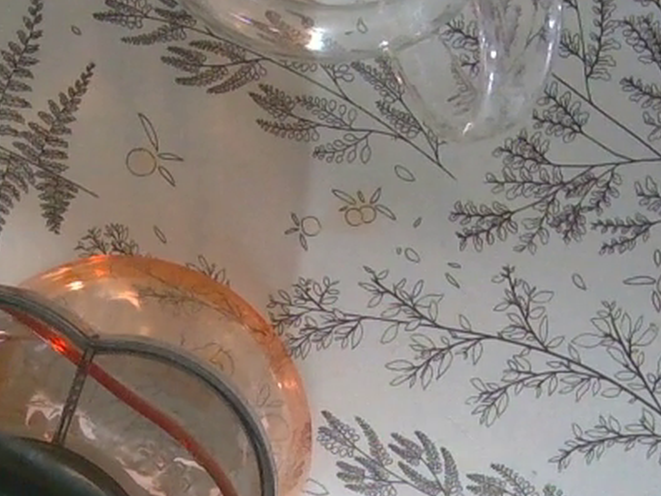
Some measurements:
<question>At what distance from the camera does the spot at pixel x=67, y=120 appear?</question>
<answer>18.2 cm</answer>
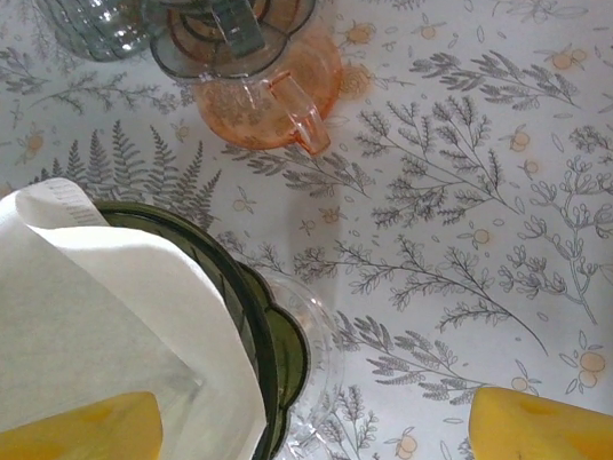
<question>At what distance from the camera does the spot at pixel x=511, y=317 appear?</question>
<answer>26.3 cm</answer>
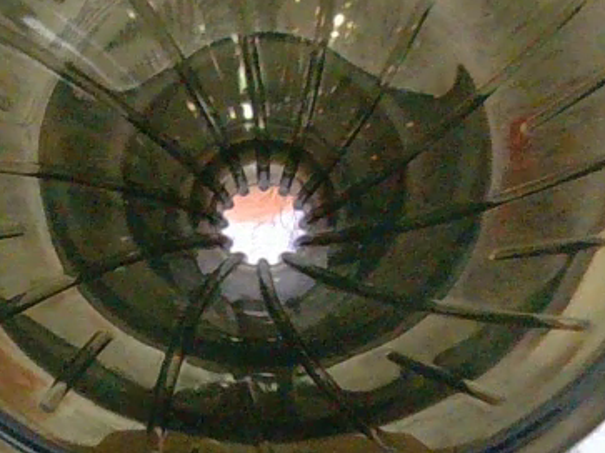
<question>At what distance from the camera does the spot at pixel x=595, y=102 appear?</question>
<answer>8.8 cm</answer>
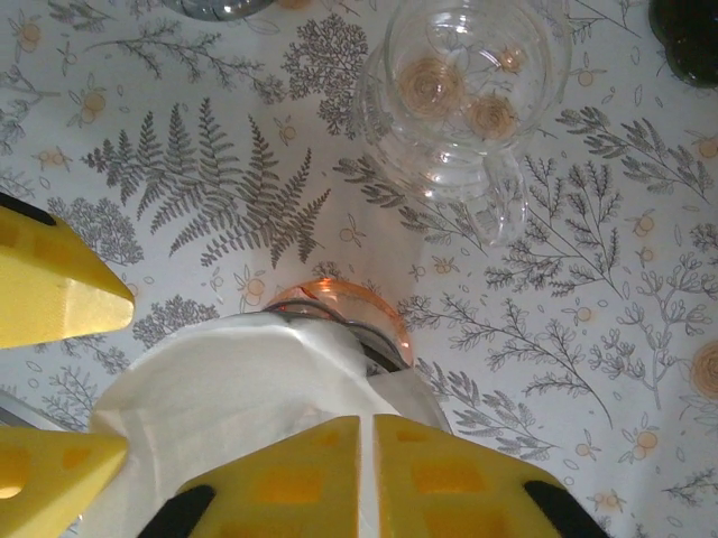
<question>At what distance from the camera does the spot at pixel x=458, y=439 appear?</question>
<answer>7.7 cm</answer>
